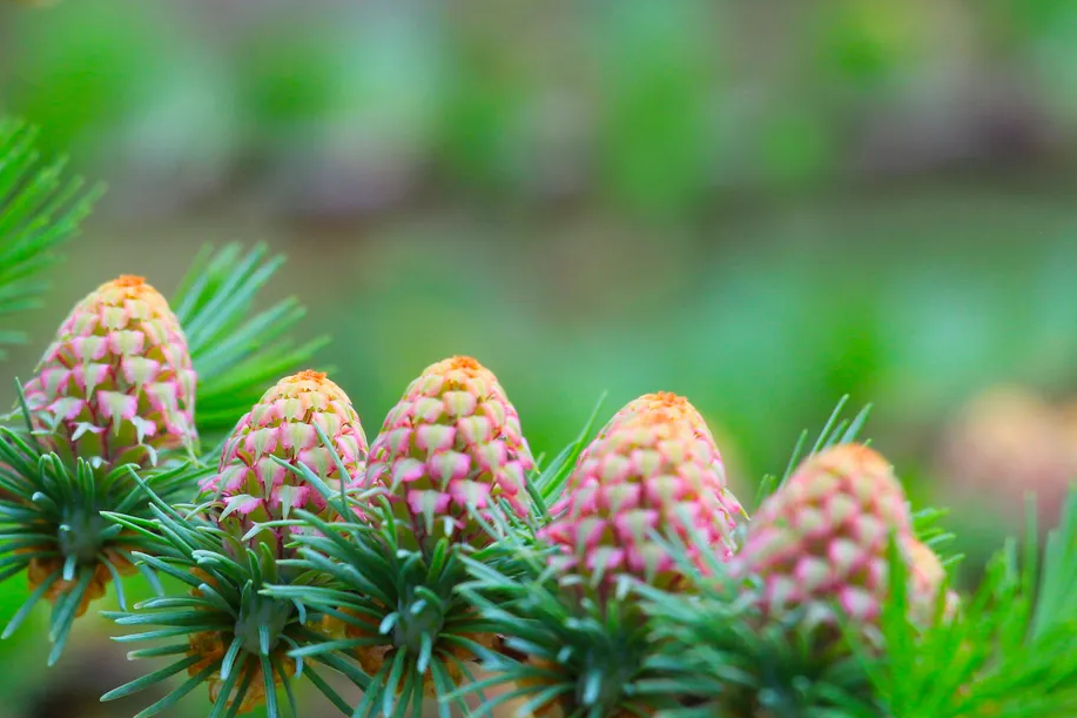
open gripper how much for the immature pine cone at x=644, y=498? For the immature pine cone at x=644, y=498, the width is 2.1 centimetres.
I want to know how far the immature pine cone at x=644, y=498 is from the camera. The camera depth at the immature pine cone at x=644, y=498 is 21.4 centimetres.
